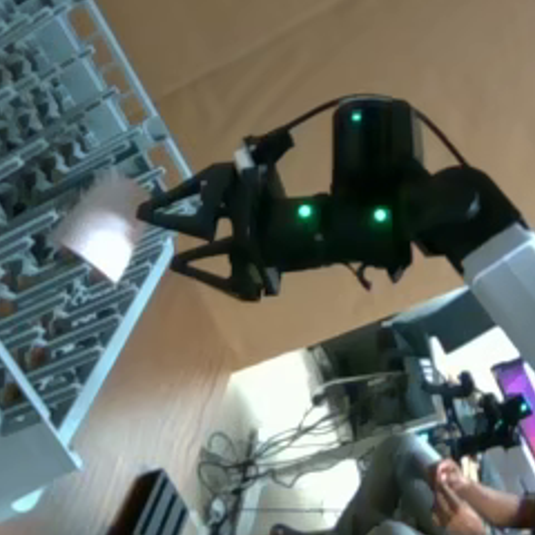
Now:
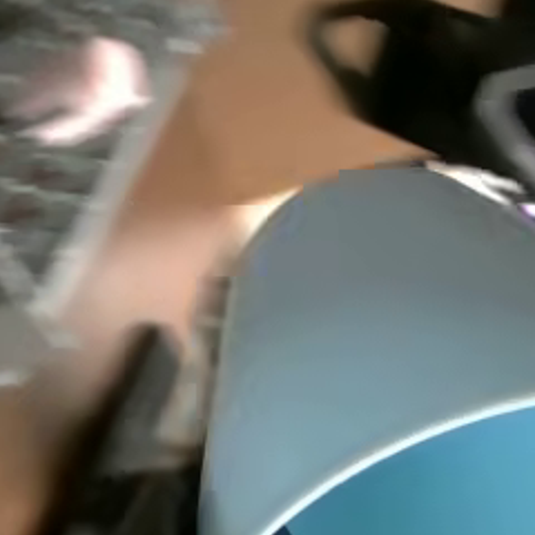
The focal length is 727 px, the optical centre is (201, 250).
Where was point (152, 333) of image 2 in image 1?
[158, 475]
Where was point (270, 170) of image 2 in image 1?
[264, 332]
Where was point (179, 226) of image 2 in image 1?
[181, 382]
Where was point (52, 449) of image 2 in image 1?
out of view
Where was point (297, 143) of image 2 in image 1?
[286, 306]
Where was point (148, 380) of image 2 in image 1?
[154, 520]
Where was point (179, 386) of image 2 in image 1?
out of view
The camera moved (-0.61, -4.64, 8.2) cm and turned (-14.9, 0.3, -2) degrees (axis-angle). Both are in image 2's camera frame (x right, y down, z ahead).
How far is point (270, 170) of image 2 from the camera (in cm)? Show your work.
In image 1: (264, 332)
Lens distortion: small
With the camera's turn undone = (264, 332) rotated by (14.9, -0.3, 2) degrees = (261, 144)
Disparity in y = 144 - 170 = -26 px
Pixels from centre = 144 - 250 = -106 px
Depth = (focal length × move down - pixels from centre × move ahead) / disparity = (727 × (-4.64) - (-106) × 8.2) / (-26) = (-3373.28 - (-869.2)) / (-26) = -2504.08 / (-26) = 96.3 cm
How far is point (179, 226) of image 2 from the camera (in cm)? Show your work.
In image 1: (181, 382)
Lens distortion: small
With the camera's turn undone = (181, 382) rotated by (14.9, -0.3, 2) degrees = (176, 191)
Disparity in y = 191 - 226 = -35 px
Pixels from centre = 191 - 250 = -59 px
Depth = (focal length × move down - pixels from centre × move ahead) / disparity = (727 × (-4.64) - (-59) × 8.2) / (-35) = (-3373.28 - (-483.8)) / (-35) = -2889.48 / (-35) = 82.6 cm
